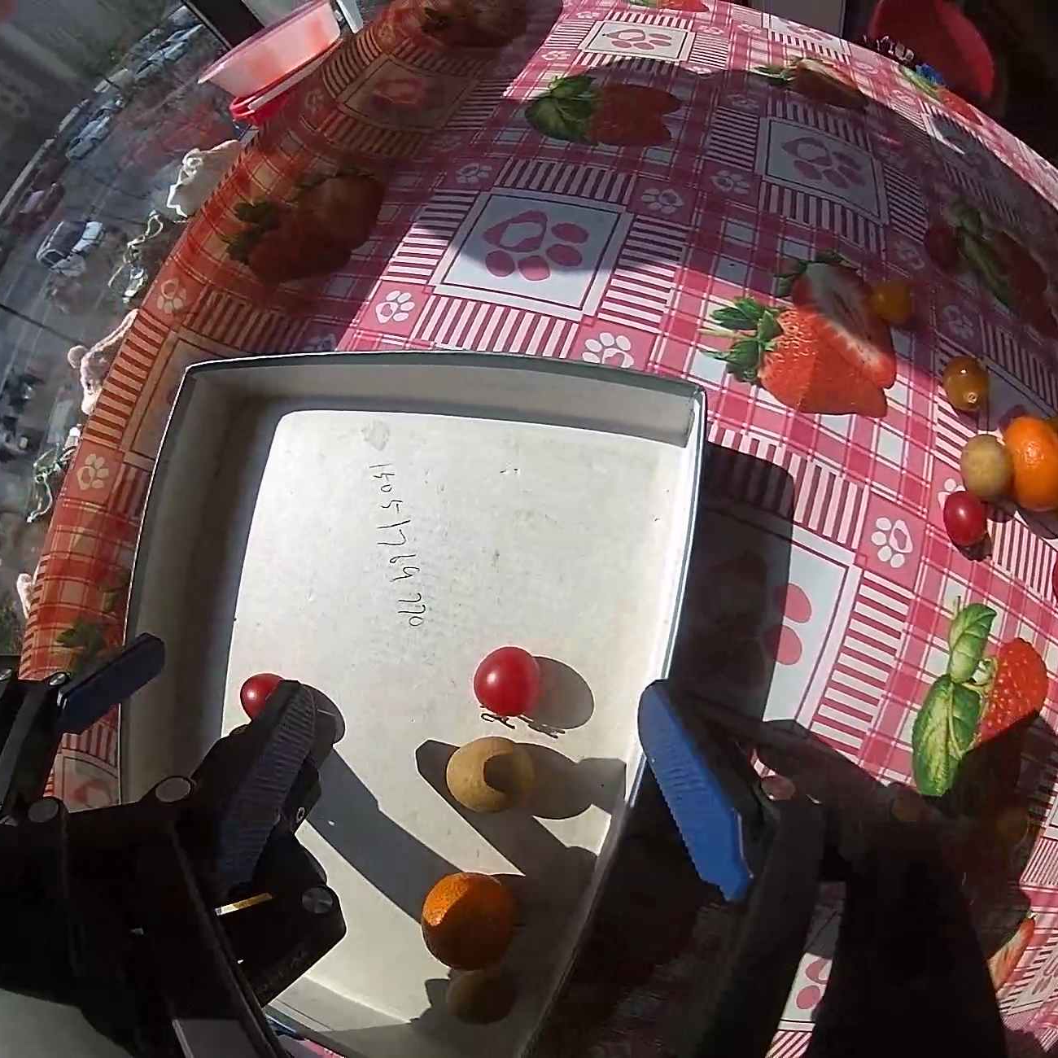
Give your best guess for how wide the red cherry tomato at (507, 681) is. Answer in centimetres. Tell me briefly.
2 centimetres, roughly.

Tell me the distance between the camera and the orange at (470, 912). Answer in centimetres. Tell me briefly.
About 13 centimetres.

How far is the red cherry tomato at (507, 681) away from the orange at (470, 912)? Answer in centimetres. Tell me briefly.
Best guess: 8 centimetres.

